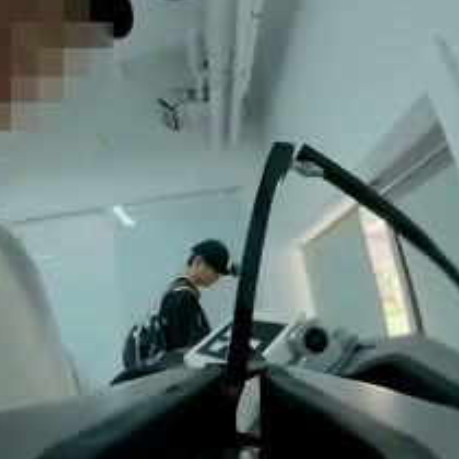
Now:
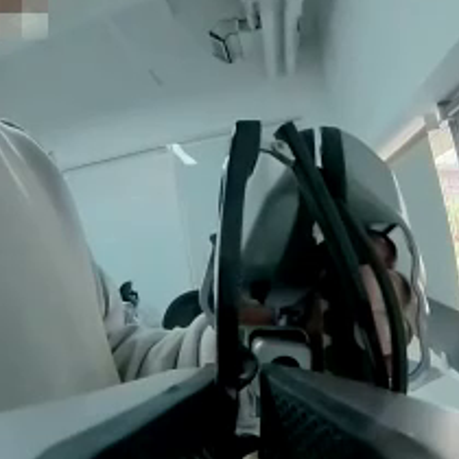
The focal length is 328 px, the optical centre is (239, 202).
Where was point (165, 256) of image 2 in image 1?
[100, 317]
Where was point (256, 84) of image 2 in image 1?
[200, 152]
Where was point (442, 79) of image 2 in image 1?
[372, 164]
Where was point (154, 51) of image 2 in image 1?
[102, 112]
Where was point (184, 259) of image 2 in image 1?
[119, 324]
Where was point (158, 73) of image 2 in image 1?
[105, 134]
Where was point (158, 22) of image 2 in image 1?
[109, 84]
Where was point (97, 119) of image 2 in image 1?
[38, 174]
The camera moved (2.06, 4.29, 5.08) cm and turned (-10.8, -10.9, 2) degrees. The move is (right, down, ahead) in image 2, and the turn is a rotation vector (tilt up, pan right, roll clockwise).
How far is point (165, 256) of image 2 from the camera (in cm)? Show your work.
In image 1: (100, 317)
Lens distortion: too large to triangulate
Depth by eye: about 282.8 cm
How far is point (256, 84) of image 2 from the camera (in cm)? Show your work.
In image 1: (200, 152)
Lens distortion: small
Corrected for the turn = (200, 152) rotated by (10.8, 10.9, -2) degrees = (260, 87)
Shift in x = 260 - 256 = 4 px, too small to triangulate
Depth by eye: about 286.3 cm
